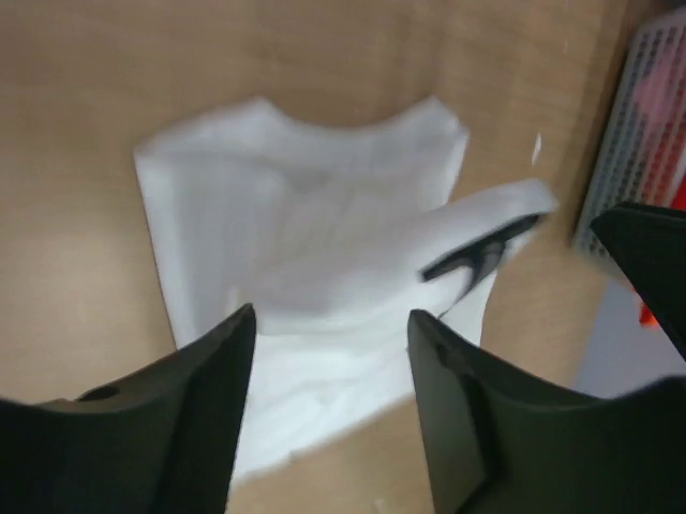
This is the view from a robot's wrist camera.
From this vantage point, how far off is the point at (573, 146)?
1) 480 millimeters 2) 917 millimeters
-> 1) 480 millimeters
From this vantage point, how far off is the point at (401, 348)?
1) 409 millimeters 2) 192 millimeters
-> 1) 409 millimeters
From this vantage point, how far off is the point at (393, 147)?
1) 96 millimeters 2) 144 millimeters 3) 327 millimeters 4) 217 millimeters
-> 3) 327 millimeters
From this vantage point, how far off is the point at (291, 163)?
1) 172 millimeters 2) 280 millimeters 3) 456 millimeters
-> 2) 280 millimeters
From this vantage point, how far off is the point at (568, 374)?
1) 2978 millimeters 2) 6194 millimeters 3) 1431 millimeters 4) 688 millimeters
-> 4) 688 millimeters
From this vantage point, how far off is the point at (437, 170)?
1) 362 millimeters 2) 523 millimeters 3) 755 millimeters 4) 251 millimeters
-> 1) 362 millimeters
